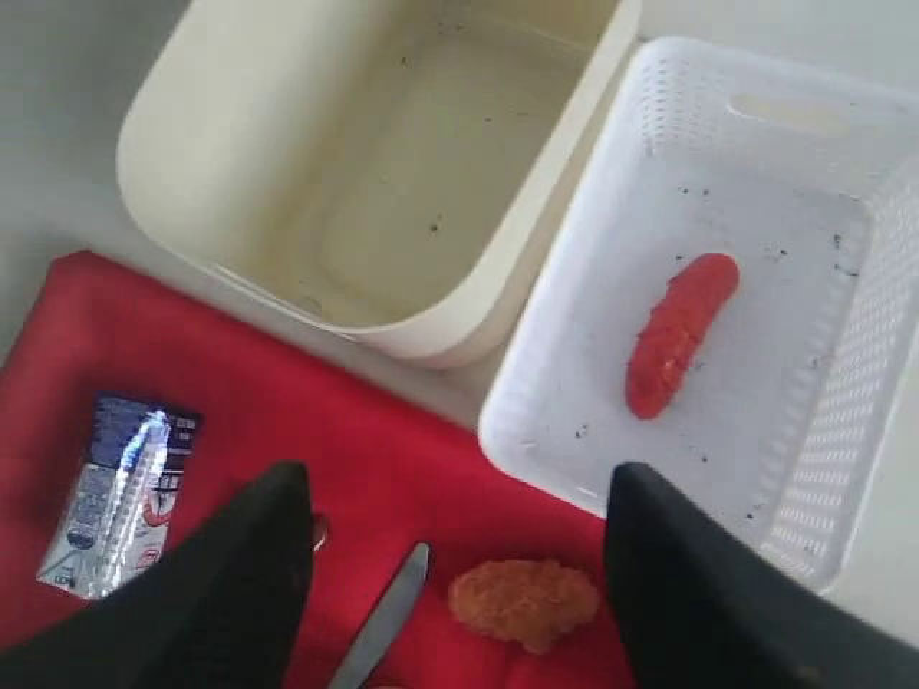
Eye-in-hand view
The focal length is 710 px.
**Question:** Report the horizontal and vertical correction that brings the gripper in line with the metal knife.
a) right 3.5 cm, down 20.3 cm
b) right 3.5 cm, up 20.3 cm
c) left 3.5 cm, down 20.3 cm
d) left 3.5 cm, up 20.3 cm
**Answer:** c

